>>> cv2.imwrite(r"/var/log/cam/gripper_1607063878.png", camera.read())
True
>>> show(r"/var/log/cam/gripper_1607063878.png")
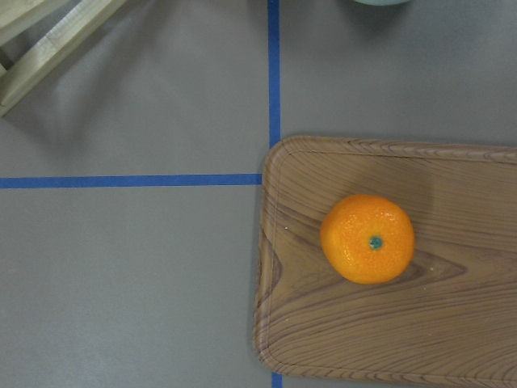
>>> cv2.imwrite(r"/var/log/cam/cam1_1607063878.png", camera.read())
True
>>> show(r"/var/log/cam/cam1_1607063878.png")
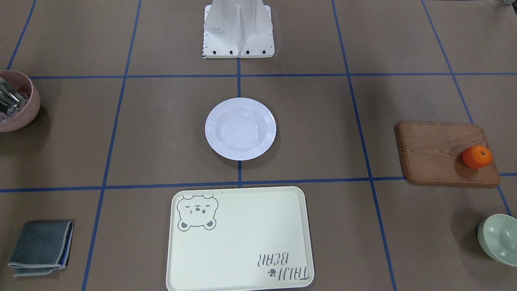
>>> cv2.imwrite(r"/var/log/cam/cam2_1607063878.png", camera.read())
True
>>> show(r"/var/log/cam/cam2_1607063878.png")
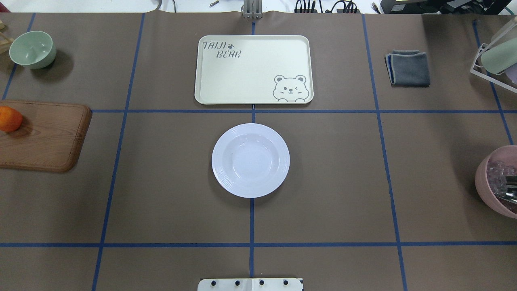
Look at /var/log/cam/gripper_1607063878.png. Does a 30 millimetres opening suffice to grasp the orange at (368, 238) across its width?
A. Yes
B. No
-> B. No
